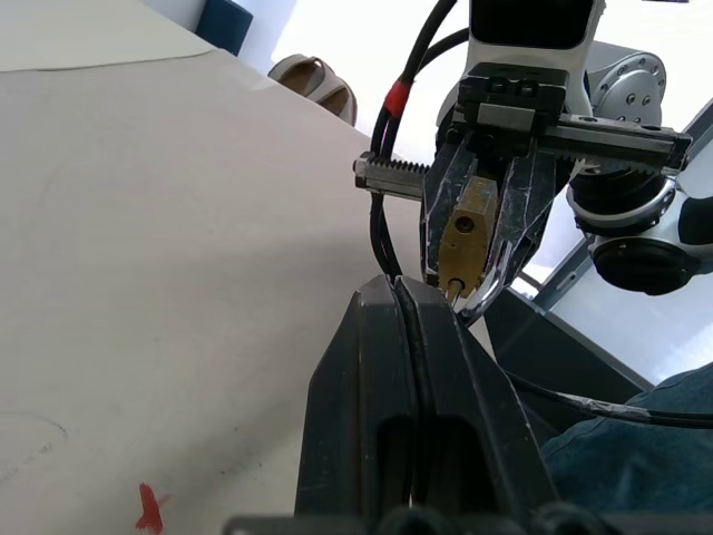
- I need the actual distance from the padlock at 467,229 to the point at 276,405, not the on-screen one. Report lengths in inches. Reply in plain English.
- The actual distance between the padlock at 467,229 and the point at 276,405 is close to 4.4 inches.
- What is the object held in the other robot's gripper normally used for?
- locking things shut
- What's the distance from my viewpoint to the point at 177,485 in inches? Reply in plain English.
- The point at 177,485 has a depth from the camera of 5.6 inches.
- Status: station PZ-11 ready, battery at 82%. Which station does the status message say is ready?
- PZ-11
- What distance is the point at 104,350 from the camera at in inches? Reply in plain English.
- The camera sees the point at 104,350 at a depth of 6.5 inches.
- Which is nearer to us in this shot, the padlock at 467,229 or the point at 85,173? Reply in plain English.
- Of the padlock at 467,229 and the point at 85,173, the shallower in depth is the padlock at 467,229.
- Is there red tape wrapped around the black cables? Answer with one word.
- Yes
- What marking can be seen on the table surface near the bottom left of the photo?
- There is a small, rough red mark on the pale surface.
